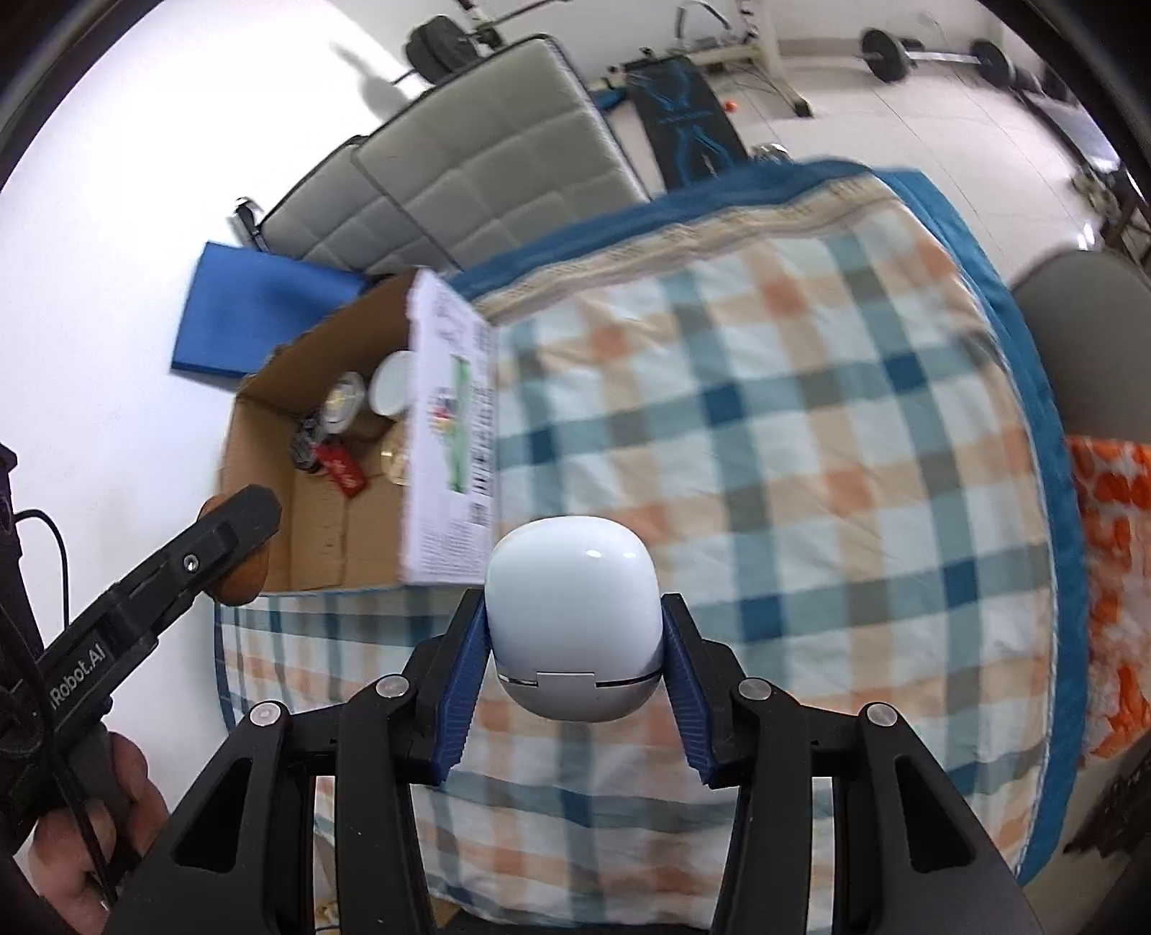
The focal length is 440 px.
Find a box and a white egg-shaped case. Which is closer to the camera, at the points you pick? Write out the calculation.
Box: pixel (316, 532), depth ≈ 45.5 cm
White egg-shaped case: pixel (573, 626), depth ≈ 10.0 cm
Compare the depths: 10.0 < 45.5
Closer: white egg-shaped case
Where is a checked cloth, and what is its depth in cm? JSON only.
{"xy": [791, 447], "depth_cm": 26.8}
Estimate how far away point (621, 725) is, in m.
0.280
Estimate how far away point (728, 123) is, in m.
0.958
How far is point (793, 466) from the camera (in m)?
0.266
